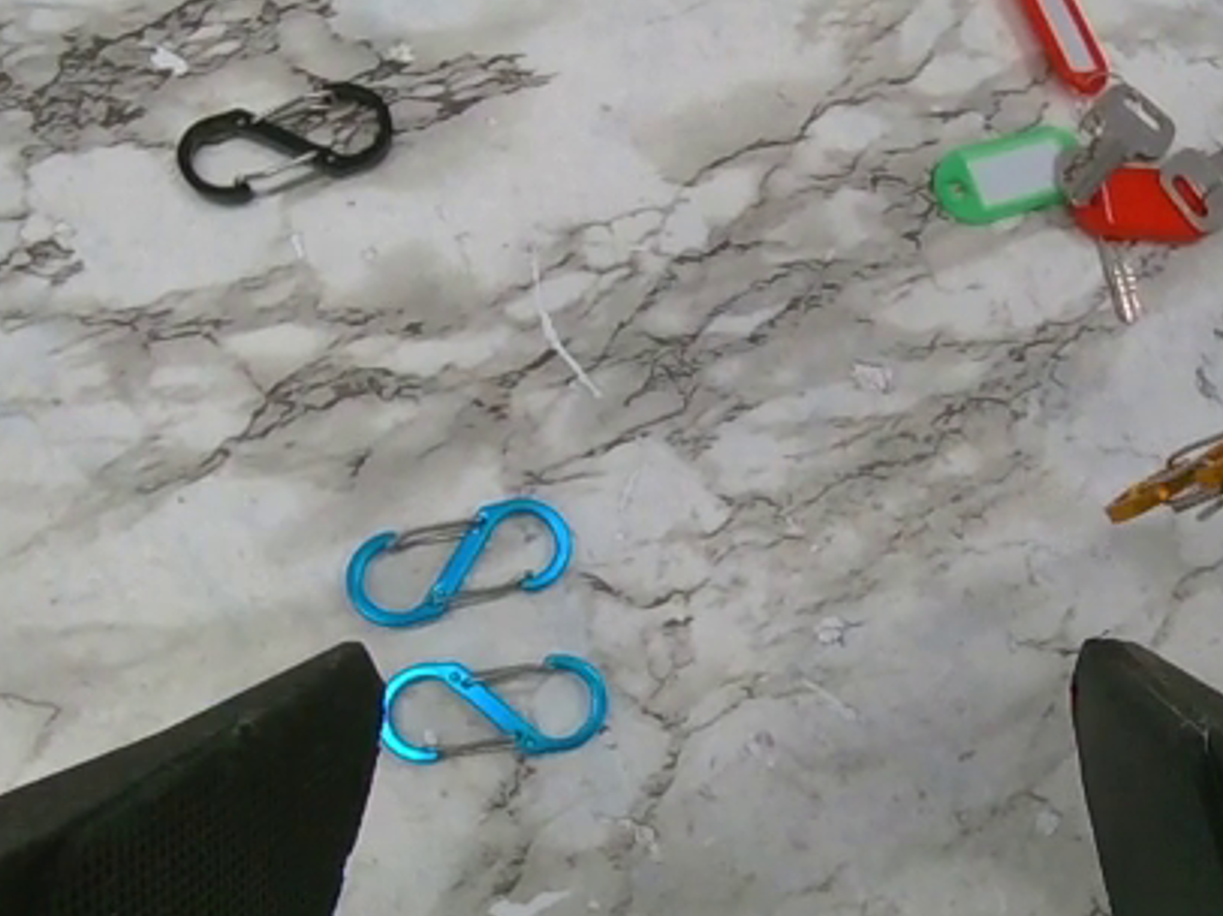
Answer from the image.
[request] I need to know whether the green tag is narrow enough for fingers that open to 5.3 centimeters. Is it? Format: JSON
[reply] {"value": true}
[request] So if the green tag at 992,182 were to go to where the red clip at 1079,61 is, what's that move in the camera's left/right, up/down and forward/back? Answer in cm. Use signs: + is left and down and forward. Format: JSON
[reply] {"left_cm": -2.8, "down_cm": -4.0, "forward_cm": 1.4}
